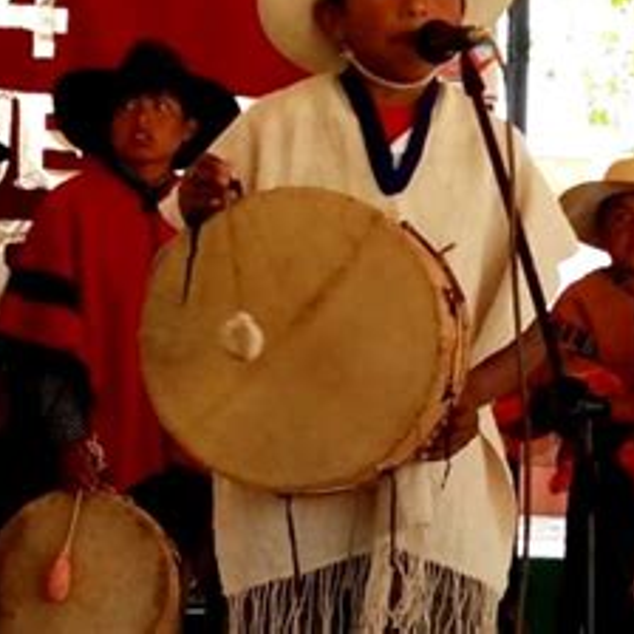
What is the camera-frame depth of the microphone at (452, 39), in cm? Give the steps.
Opposite edges: (419, 56), (484, 31)
True size parallel to the image plane ≈ 8.8 cm
Size in pixels = √((484 − 419)² + (56 − 31)²) = 70 px
Focal length ≈ 2090 px
Depth = focal length × true size ÷ size in pixels = 2090 × 8.8 ÷ 70 = 262.7 cm
